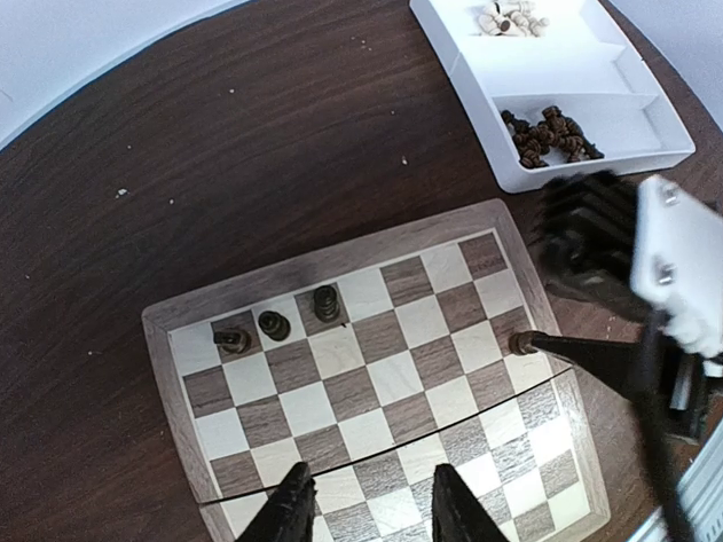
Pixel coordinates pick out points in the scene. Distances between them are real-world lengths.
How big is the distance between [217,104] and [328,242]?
177 millimetres

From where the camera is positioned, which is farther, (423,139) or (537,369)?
(423,139)

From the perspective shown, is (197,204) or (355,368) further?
(197,204)

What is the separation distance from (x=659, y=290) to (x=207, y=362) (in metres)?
0.250

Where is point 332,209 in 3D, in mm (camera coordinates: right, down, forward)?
(-23, -49, 303)

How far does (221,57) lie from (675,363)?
17.25 inches

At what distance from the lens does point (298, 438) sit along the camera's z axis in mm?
233

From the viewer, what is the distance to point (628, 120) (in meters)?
0.354

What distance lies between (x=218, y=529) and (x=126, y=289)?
19.7 centimetres

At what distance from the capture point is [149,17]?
0.335 m

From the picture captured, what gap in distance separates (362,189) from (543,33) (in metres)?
0.314

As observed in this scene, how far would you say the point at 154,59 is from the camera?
1.115ft

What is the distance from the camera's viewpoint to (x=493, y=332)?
25.9 cm

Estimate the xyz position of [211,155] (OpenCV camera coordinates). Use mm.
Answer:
(-131, -101, 310)

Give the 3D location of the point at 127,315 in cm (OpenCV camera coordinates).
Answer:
(-18.8, 3.5, 27.0)

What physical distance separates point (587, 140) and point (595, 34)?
0.746 feet

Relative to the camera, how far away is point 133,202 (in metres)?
0.295

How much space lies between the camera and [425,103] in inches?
13.29

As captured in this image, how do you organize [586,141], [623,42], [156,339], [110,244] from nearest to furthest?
[156,339]
[110,244]
[586,141]
[623,42]

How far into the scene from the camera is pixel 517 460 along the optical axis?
236 millimetres

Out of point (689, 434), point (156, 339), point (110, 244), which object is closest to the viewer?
point (689, 434)

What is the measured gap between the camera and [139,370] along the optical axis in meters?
0.259

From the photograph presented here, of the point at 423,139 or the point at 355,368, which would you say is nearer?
the point at 355,368
